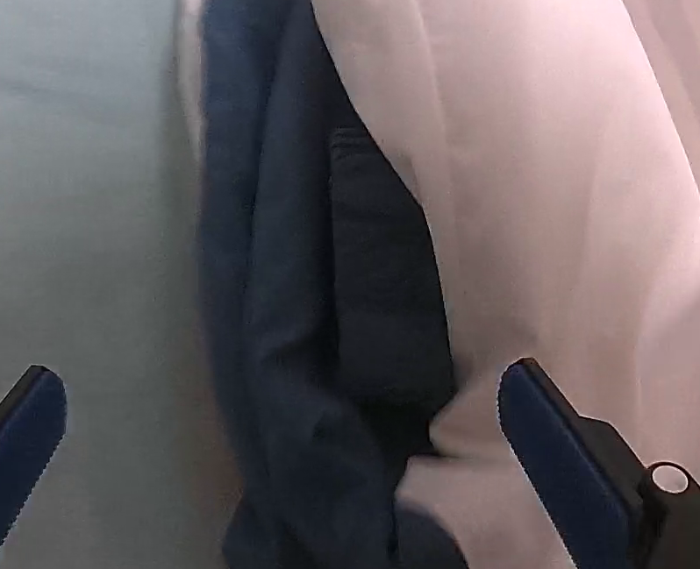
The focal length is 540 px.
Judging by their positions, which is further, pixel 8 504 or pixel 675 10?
pixel 675 10

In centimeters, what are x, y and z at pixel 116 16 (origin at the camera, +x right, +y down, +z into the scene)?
(-9.9, -11.5, 19.6)

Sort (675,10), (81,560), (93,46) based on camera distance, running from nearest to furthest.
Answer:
(81,560) → (93,46) → (675,10)

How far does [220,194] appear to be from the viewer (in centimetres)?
18.3

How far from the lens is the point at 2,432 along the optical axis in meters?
0.07

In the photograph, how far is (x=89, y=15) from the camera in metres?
0.19

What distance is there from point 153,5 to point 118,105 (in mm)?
57

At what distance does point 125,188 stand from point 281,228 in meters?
0.06

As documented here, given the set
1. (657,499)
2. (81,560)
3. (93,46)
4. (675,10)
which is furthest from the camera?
(675,10)

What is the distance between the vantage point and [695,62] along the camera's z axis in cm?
51.1

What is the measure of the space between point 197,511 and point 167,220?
106mm

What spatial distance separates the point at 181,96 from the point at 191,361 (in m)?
0.11

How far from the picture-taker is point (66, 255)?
0.17 m

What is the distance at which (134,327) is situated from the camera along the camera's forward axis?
0.17 meters

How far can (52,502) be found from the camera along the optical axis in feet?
0.48

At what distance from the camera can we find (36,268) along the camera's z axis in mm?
162

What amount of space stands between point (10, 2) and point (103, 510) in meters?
0.21

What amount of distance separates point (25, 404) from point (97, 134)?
0.13 meters

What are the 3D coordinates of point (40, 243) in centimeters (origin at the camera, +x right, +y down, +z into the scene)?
(-10.6, -1.2, 16.4)

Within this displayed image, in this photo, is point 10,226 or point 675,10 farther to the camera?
point 675,10

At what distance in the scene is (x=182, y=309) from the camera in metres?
0.18

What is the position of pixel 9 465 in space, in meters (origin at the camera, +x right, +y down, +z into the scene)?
(-0.056, 0.033, 0.075)
